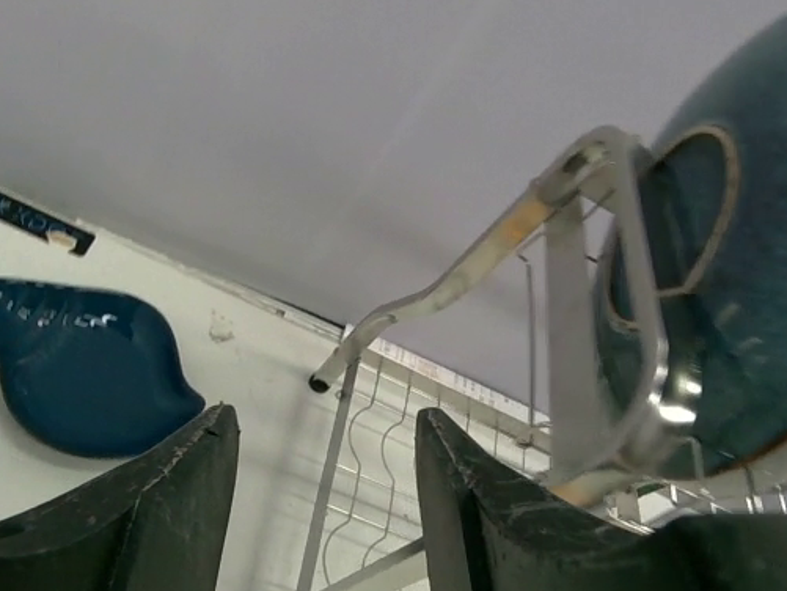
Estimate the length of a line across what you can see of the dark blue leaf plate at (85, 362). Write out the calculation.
Real span ≈ 14.6 cm
Opposite edges: (0, 382), (171, 333)
Span in the image = √((171 - 0)² + (382 - 333)²) = 178 px
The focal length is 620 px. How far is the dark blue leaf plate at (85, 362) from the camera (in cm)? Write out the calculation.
Depth = focal length × real span / span in the image = 620 × 14.6 / 178 = 50.9 cm
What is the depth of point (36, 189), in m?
0.619
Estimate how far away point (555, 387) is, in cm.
27.9
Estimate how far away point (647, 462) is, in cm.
21.5
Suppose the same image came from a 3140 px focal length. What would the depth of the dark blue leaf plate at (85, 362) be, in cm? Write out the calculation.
Depth = focal length × real span / span in the image = 3140 × 14.6 / 178 = 257.6 cm
